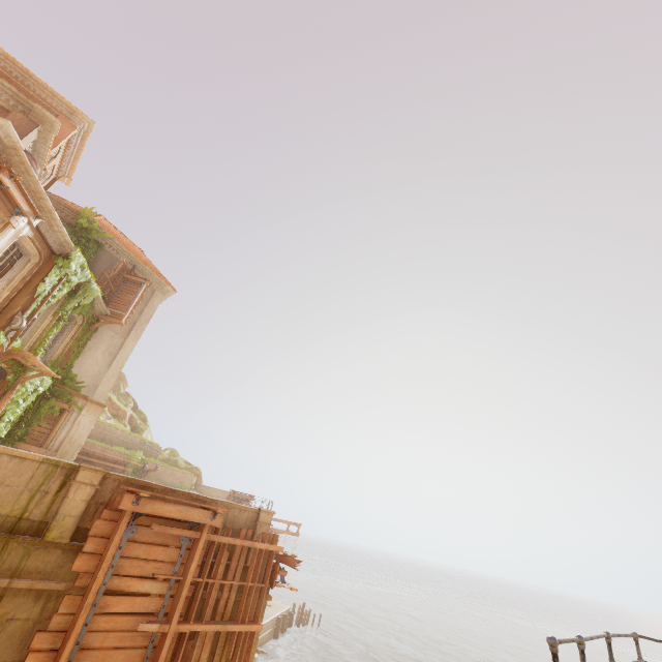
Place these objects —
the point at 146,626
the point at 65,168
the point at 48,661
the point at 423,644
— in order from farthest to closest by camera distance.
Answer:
the point at 423,644, the point at 65,168, the point at 146,626, the point at 48,661

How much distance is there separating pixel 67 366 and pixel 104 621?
1399 cm

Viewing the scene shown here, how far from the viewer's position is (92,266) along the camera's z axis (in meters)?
18.7

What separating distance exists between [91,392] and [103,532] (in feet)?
44.5

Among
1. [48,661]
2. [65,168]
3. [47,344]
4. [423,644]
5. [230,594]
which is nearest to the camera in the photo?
[48,661]

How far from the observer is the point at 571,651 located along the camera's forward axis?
56094 mm

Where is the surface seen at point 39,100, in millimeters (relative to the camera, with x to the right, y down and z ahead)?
(-14515, -11473, 16500)

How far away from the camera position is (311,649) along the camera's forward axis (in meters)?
29.2

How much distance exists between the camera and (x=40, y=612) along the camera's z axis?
6.56m

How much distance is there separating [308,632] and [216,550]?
34795 millimetres

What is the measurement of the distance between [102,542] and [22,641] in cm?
180

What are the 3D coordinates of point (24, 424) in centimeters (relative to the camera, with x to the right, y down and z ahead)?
(-1389, 424, 1499)

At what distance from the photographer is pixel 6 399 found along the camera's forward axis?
44.8 feet

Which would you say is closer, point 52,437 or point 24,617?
point 24,617

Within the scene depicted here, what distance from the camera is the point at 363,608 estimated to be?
5269 centimetres

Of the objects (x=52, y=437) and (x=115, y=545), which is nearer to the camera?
(x=115, y=545)

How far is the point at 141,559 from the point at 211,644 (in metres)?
3.07

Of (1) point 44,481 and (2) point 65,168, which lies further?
(2) point 65,168

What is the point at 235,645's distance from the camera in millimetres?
8828

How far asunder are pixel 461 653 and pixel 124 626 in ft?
161

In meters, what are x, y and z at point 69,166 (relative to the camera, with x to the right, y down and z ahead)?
(-15.98, -10.09, 20.25)

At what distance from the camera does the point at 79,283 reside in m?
16.0

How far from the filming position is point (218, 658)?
852 centimetres
